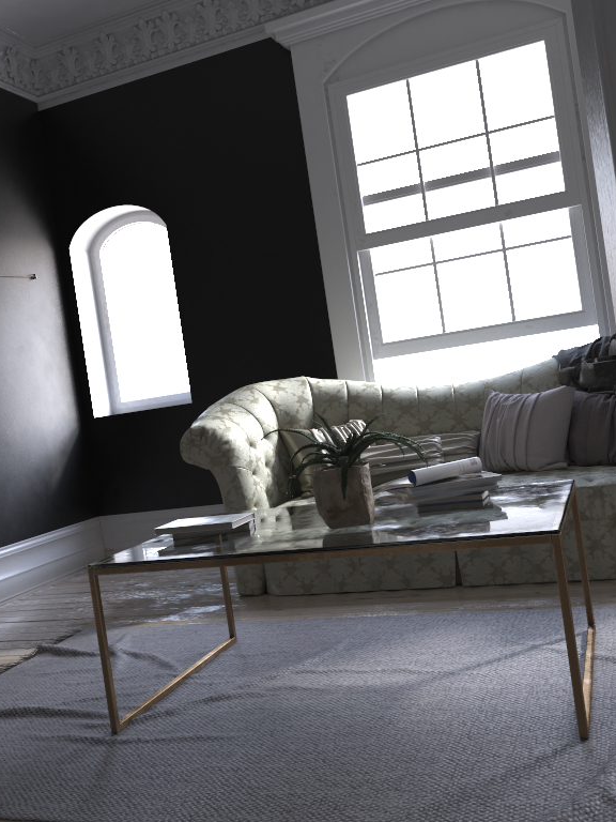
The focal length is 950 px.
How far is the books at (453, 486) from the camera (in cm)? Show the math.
Endpoints: (396, 496), (501, 478)
Real span ≈ 38.0 cm
Span in the image = √((501 − 396)² + (496 − 478)²) = 107 px
Depth = focal length × real span / span in the image = 950 × 38.0 / 107 = 337.4 cm
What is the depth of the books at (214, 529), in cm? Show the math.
Endpoints: (162, 531), (254, 522)
Real span ≈ 34.1 cm
Span in the image = √((254 − 162)² + (531 − 522)²) = 92 px
Depth = focal length × real span / span in the image = 950 × 34.1 / 92 = 352.1 cm
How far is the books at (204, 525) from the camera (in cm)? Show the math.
Endpoints: (155, 531), (254, 520)
Real span ≈ 35.8 cm
Span in the image = √((254 − 155)² + (531 − 520)²) = 100 px
Depth = focal length × real span / span in the image = 950 × 35.8 / 100 = 340.1 cm
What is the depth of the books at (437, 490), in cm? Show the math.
Endpoints: (394, 495), (497, 483)
Real span ≈ 37.3 cm
Span in the image = √((497 − 394)² + (495 − 483)²) = 104 px
Depth = focal length × real span / span in the image = 950 × 37.3 / 104 = 340.7 cm
